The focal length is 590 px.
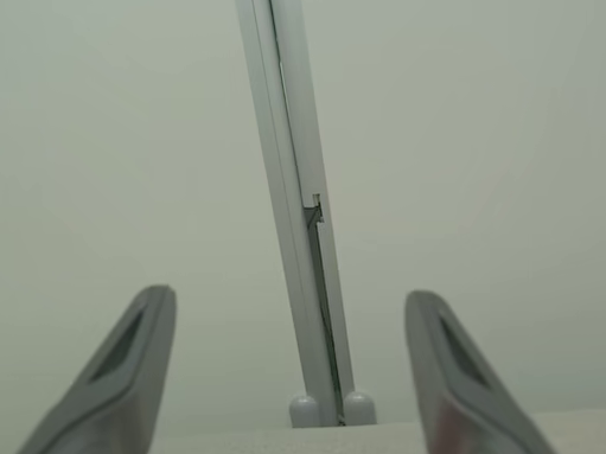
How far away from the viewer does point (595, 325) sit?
2.135ft

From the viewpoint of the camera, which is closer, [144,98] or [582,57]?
[582,57]

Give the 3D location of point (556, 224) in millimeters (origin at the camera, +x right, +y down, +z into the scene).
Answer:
(276, -2, 633)

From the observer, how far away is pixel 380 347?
2.295ft

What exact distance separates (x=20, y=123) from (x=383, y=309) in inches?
19.27

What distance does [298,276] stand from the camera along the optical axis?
2.287 feet

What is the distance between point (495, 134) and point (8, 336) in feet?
2.20

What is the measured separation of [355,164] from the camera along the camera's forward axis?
653 millimetres

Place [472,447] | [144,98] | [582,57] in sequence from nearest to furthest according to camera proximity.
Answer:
1. [472,447]
2. [582,57]
3. [144,98]

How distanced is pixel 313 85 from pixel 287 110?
0.04 metres

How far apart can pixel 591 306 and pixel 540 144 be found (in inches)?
7.65

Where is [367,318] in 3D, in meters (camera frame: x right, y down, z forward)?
(0.077, 0.110, 0.693)

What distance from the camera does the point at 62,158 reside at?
703 millimetres

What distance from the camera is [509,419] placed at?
75 millimetres

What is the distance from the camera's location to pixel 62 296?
2.451 ft

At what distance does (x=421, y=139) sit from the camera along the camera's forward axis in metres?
0.63

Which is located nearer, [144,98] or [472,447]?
[472,447]

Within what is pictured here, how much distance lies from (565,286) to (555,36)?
0.27 meters

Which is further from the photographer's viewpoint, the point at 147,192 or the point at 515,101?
the point at 147,192

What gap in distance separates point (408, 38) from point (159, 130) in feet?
0.96

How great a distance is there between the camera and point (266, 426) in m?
0.75

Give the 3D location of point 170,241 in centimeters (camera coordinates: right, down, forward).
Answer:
(-16.3, 1.7, 70.7)

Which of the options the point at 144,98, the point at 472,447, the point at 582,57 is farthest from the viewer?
the point at 144,98
